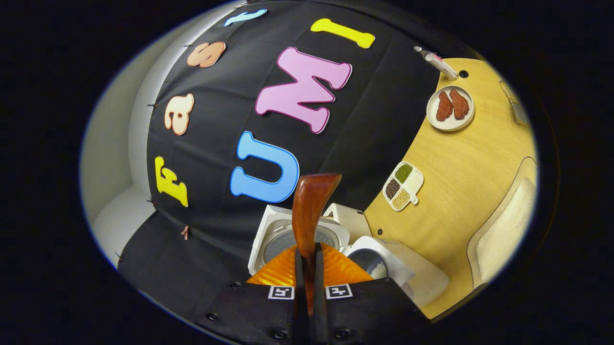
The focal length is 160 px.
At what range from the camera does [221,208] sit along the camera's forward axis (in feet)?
2.348

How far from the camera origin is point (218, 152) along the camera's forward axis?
0.621m

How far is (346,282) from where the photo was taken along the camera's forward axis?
68 mm

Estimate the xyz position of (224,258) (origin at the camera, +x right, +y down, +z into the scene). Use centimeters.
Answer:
(-53.8, 61.3, 74.6)

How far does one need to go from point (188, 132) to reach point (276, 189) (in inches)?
22.63

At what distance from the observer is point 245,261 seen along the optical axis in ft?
2.477

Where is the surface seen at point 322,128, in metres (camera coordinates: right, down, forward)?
(0.057, -0.205, 0.570)

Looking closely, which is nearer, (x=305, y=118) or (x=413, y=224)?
(x=413, y=224)

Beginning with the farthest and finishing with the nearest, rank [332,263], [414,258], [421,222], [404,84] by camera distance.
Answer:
[404,84], [421,222], [414,258], [332,263]

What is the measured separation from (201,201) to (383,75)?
1.140m

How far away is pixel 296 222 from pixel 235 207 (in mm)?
737

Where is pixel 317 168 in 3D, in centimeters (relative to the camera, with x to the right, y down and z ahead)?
(4.0, -3.0, 64.6)

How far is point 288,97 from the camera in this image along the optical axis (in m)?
0.516

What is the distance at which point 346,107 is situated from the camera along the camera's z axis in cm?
52.6

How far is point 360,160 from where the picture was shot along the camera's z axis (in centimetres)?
62.2

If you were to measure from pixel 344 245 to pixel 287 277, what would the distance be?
0.351 meters

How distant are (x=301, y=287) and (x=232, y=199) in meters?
0.755

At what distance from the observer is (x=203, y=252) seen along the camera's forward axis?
0.730m

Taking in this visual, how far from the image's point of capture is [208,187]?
2.264 ft

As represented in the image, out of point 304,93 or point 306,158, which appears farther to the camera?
point 306,158

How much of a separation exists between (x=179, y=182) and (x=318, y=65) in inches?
38.94

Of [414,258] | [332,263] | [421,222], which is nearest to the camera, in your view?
[332,263]
